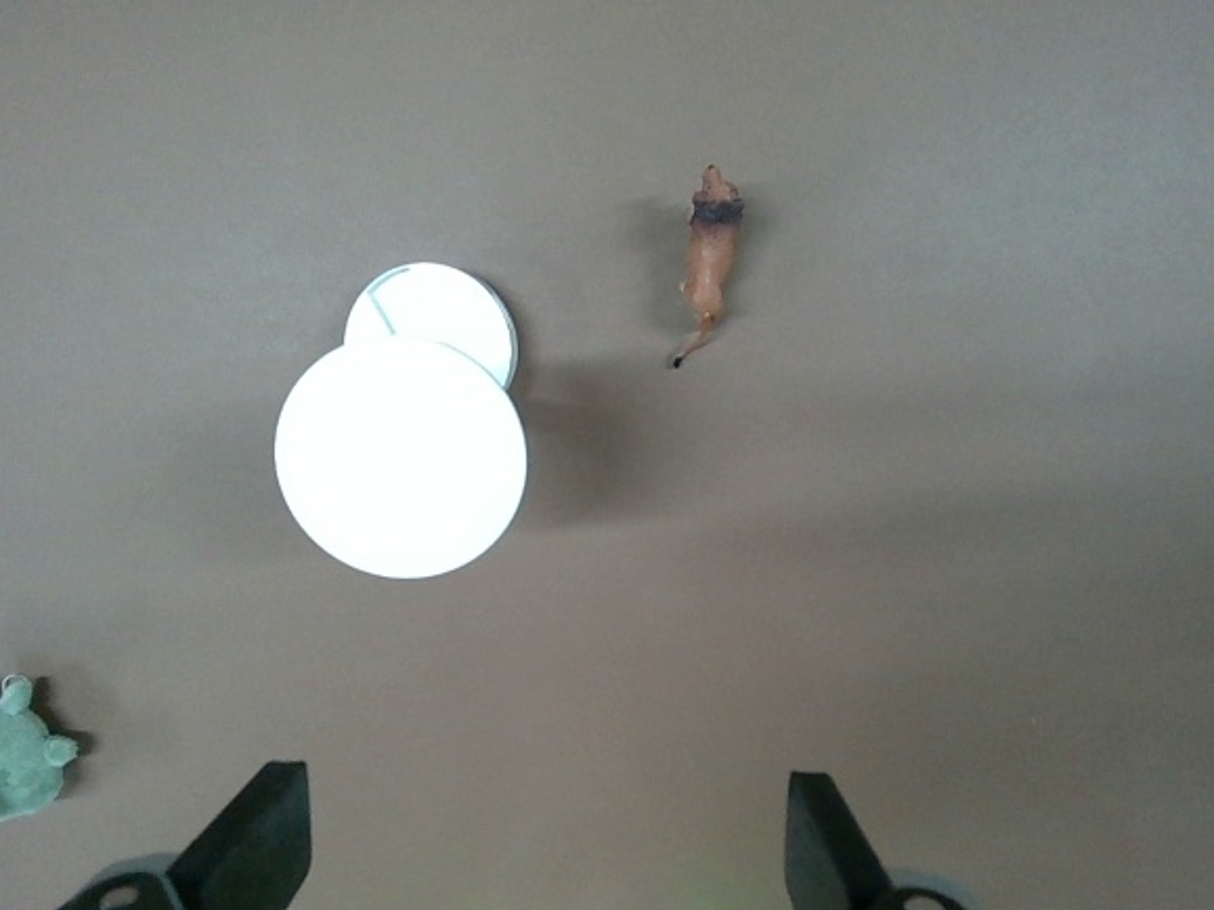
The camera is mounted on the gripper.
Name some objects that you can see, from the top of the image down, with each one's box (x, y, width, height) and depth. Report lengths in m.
- brown toy animal: [671, 166, 73, 203], 0.508 m
- white round object: [344, 262, 174, 126], 0.560 m
- white round object: [275, 338, 251, 241], 0.382 m

